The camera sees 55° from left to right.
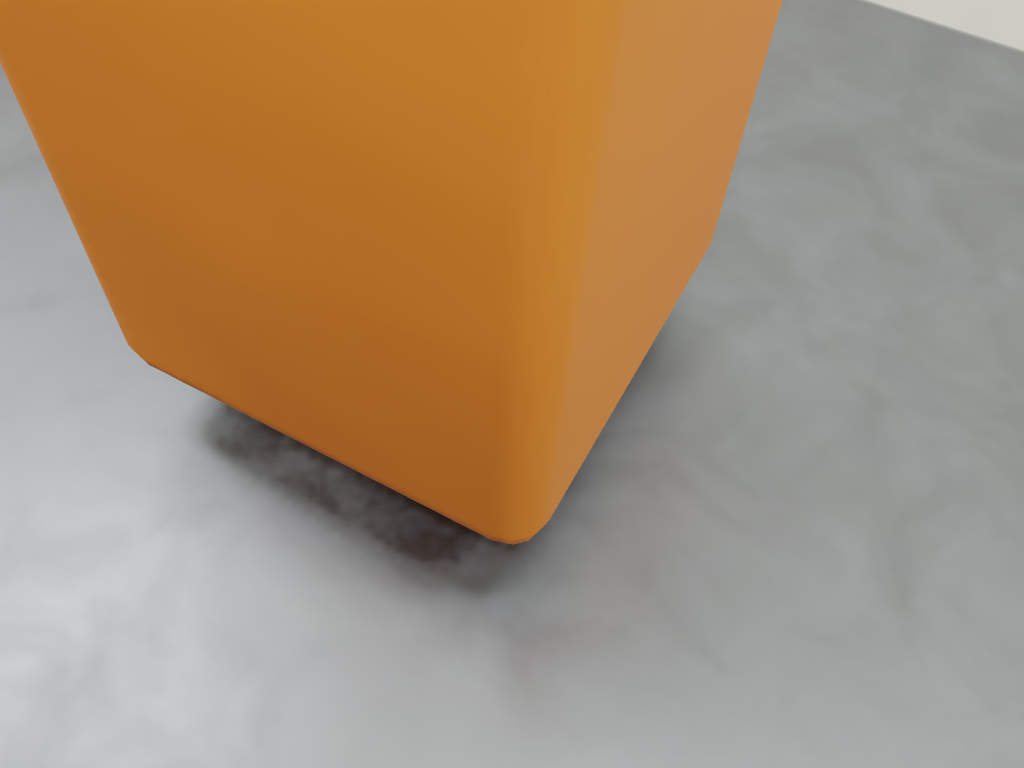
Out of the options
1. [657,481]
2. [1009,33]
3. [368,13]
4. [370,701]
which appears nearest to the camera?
[368,13]

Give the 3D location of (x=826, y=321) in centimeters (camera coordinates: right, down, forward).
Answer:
(14.4, -2.9, 45.1)

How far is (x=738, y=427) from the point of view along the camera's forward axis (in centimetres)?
41.5

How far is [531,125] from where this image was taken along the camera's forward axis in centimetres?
18.9

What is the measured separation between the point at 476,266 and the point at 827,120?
374mm

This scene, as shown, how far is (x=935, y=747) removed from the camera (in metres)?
0.341

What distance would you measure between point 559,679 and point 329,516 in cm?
10.8

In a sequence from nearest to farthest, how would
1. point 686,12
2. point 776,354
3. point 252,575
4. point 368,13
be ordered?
1. point 368,13
2. point 686,12
3. point 252,575
4. point 776,354

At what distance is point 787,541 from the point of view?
385 millimetres

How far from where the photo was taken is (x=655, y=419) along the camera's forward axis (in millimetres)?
416

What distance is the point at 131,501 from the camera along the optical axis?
38.3cm

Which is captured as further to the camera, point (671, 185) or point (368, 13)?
point (671, 185)

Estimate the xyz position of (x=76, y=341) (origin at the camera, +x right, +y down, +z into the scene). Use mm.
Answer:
(-189, -18, 427)

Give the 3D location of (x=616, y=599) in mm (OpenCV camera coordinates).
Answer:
(39, 81, 368)

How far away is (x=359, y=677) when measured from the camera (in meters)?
0.347

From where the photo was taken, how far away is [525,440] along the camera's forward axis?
280 millimetres

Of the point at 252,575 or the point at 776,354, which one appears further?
the point at 776,354

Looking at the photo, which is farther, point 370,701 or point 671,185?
point 370,701

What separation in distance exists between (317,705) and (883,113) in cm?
42.5

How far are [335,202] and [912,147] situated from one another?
394 millimetres

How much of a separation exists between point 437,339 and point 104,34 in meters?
0.108

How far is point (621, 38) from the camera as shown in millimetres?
181

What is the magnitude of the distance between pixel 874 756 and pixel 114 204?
0.307 metres
